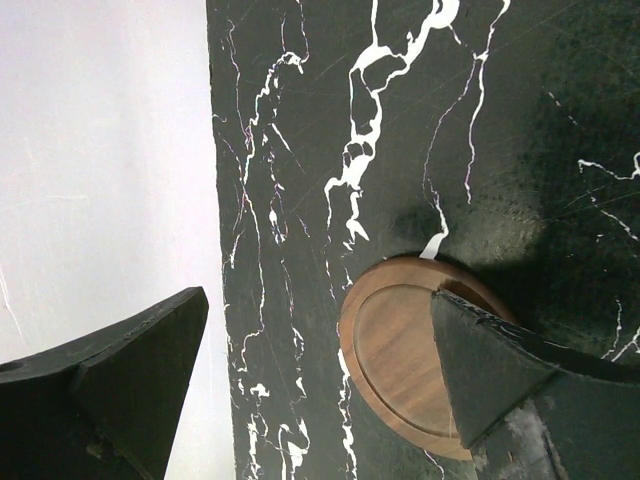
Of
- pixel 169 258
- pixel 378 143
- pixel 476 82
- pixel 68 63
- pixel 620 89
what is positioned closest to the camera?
pixel 620 89

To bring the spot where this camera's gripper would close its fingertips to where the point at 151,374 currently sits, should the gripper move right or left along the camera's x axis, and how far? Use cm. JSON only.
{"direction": "left", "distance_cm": 4.3}

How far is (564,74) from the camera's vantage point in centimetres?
11.2

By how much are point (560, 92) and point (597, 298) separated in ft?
0.210

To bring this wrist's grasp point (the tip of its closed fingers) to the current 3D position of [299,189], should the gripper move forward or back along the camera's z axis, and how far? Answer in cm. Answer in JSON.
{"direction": "forward", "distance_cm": 4.8}

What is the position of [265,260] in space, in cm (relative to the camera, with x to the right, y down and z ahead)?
(-3.3, 1.0, 23.2)

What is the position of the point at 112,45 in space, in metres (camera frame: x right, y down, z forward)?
(-0.118, -0.112, 0.218)

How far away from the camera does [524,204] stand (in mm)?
128

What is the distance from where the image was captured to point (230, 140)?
0.225m

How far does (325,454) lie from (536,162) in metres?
0.207

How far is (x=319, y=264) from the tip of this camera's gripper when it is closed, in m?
0.053

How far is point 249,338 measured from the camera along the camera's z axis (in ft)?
0.874

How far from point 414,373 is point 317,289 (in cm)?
6.6

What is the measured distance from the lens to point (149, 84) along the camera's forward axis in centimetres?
23.7

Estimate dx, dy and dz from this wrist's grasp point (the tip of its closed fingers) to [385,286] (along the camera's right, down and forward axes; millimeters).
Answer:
(29, -1, 17)

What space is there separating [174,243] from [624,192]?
0.254 metres

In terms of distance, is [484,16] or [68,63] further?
[68,63]

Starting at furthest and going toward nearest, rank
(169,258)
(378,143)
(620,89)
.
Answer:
1. (169,258)
2. (378,143)
3. (620,89)

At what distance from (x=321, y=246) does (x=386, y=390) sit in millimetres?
75

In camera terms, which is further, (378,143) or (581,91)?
(378,143)

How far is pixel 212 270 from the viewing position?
0.275 meters

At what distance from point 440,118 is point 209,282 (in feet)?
0.660

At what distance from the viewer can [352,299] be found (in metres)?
0.182

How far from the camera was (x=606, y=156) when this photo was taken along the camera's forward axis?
11.0cm

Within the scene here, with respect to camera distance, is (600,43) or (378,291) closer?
(600,43)

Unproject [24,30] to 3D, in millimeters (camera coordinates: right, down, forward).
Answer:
(-146, -105, 190)

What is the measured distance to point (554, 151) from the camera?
11.9cm
